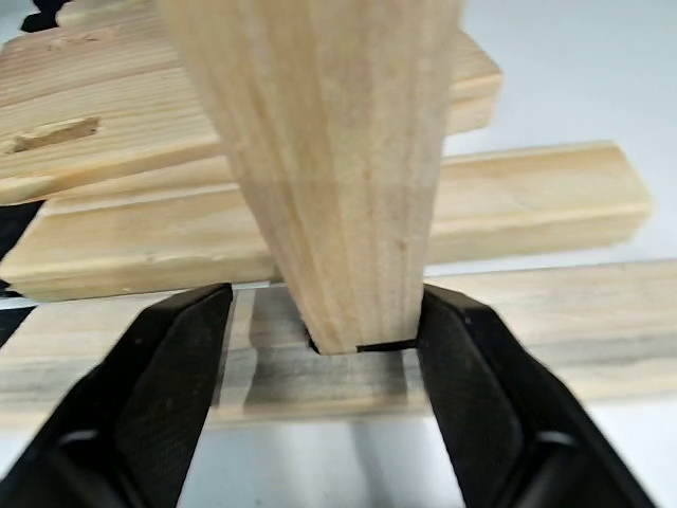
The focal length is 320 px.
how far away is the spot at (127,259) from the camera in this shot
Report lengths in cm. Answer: 10.7
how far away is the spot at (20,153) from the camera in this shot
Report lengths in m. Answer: 0.131
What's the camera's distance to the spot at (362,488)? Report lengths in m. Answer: 0.083
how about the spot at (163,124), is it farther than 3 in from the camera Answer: yes
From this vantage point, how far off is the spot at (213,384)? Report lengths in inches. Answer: 3.4
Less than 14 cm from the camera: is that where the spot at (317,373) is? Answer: yes
